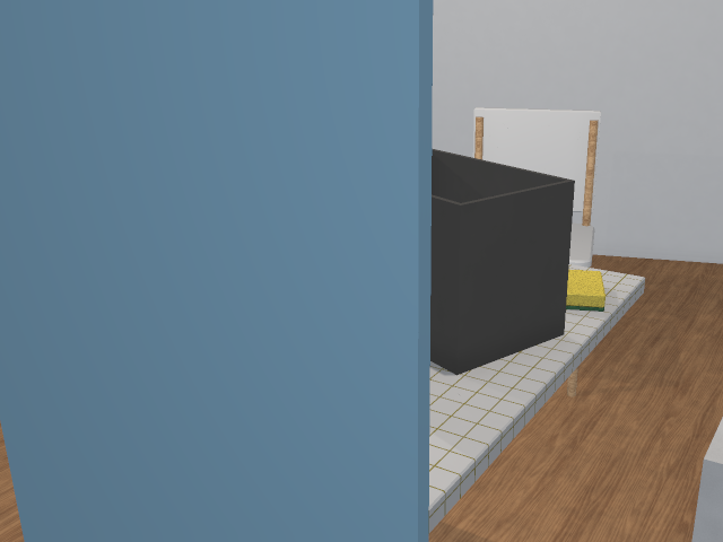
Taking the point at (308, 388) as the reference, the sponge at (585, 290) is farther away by 46cm.
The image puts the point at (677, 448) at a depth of 221cm.
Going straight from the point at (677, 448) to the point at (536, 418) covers 41cm.
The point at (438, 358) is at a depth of 101cm.
